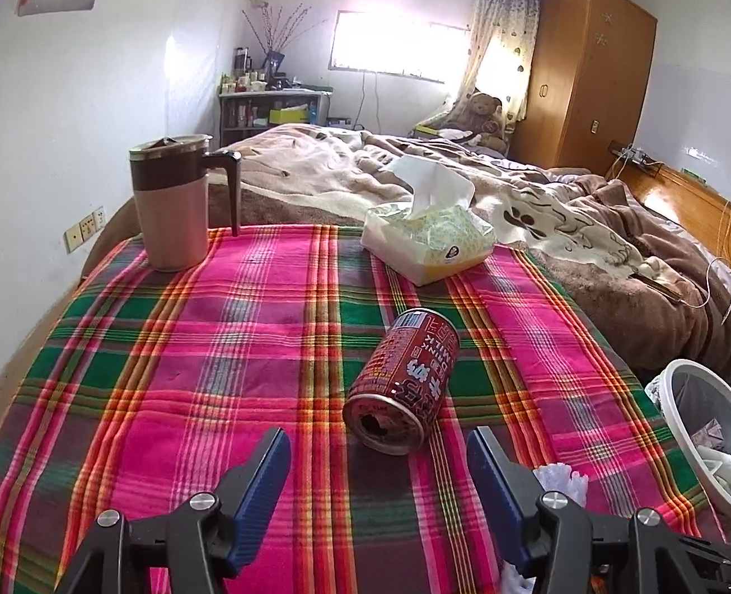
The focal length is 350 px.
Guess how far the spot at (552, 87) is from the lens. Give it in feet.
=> 5.7 feet.
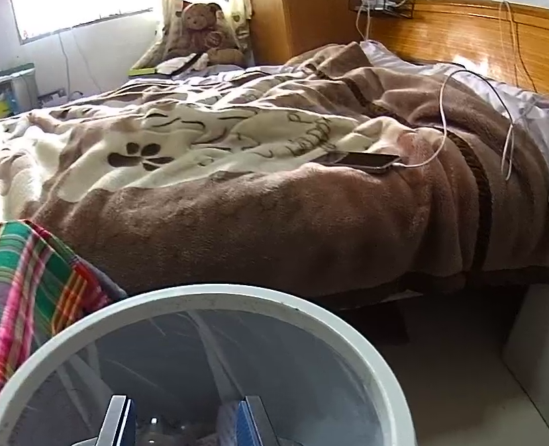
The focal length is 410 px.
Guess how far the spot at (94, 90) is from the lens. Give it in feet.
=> 8.0 feet.
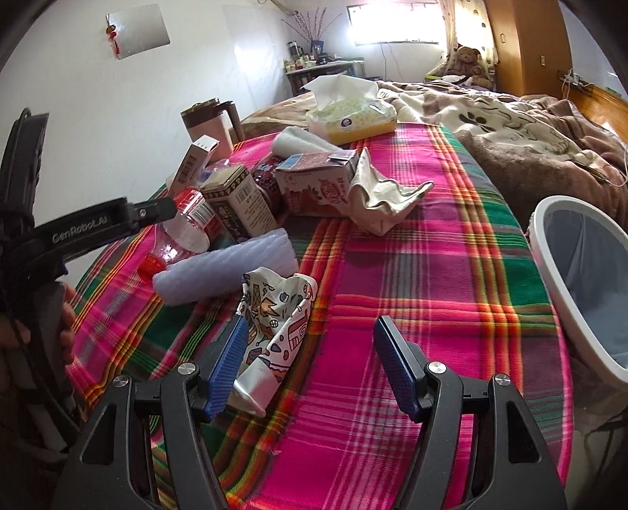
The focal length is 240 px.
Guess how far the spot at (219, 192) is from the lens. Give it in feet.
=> 0.5 feet.
